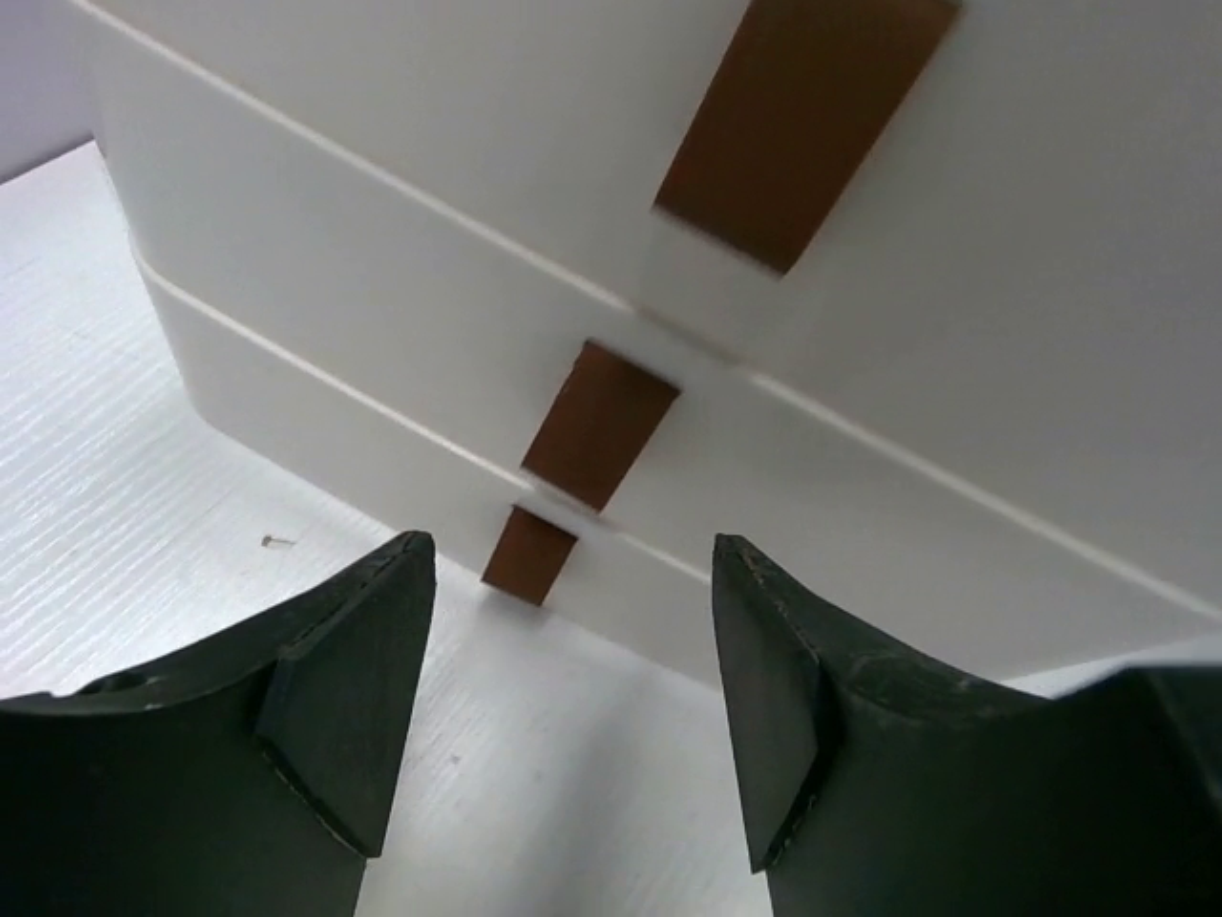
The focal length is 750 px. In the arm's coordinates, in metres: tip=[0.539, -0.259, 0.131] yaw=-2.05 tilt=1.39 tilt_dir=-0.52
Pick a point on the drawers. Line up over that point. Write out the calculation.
Drawers: at (344, 268)
Where the gripper would land: (496, 675)
Offset right in the image ≈ -0.051 m
Offset up in the image ≈ 0.050 m
Image right, in the arm's axes = (cos(yaw), sin(yaw)) = (cos(-2.05), sin(-2.05)) = (-0.461, -0.887)
Image up, in the arm's axes = (-sin(yaw), cos(yaw)) = (0.887, -0.461)
Move = offset right × image right + offset up × image up = -0.051 × (-0.461, -0.887) + 0.050 × (0.887, -0.461) = (0.068, 0.022) m
Goal = tip + move = (0.539, -0.259) + (0.068, 0.022) = (0.607, -0.237) m
Distance to move = √(0.068² + 0.022²) = 0.071 m
Already lined up (within 0.02 m)? 0.071 ≥ 0.02, so no
